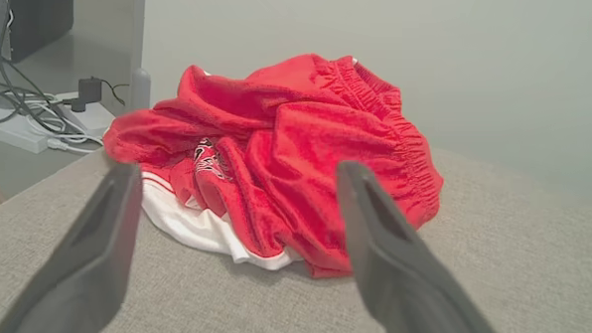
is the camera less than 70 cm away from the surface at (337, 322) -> Yes
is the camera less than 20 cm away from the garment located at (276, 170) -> No
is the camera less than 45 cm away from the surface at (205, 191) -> Yes
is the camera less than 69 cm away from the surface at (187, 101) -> Yes
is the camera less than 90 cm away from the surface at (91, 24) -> No
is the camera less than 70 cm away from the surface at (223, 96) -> Yes
